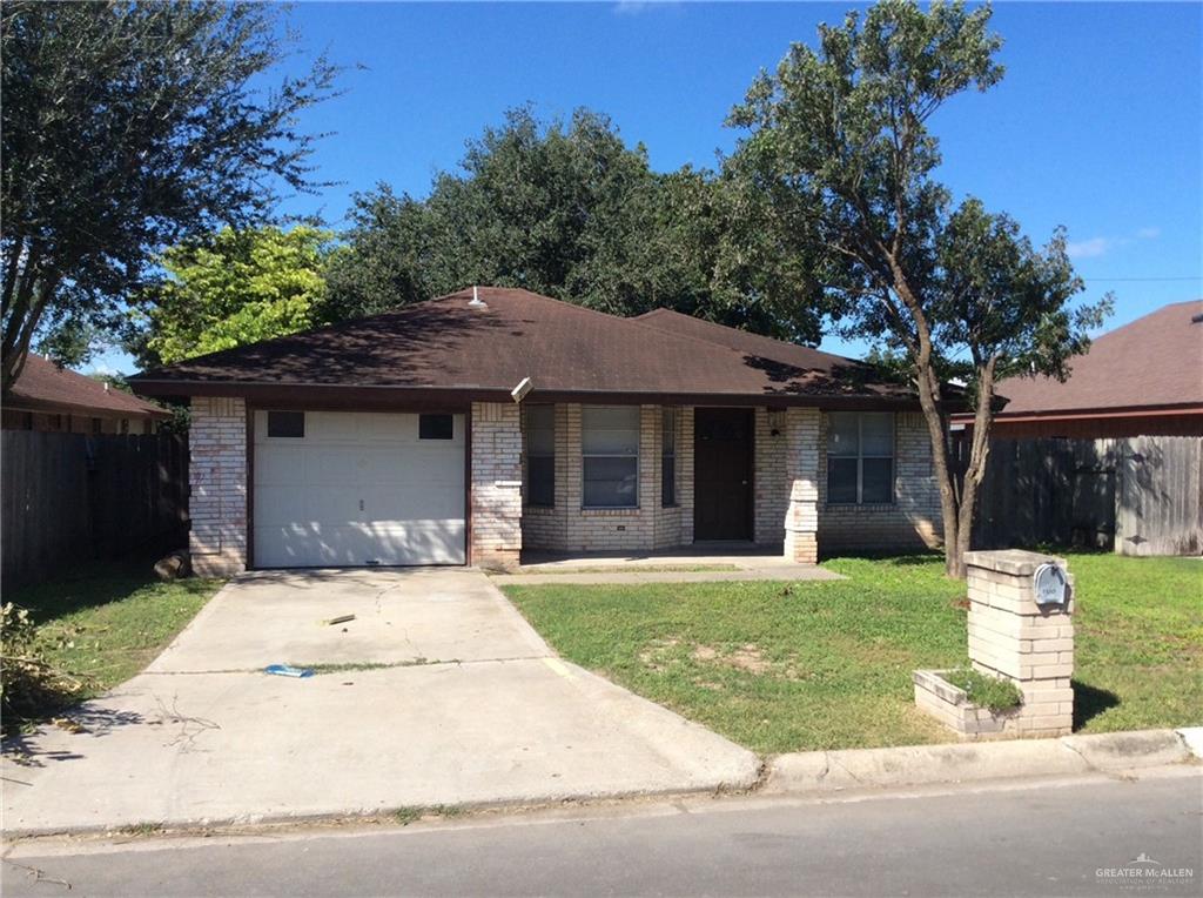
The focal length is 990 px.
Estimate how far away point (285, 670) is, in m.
7.723
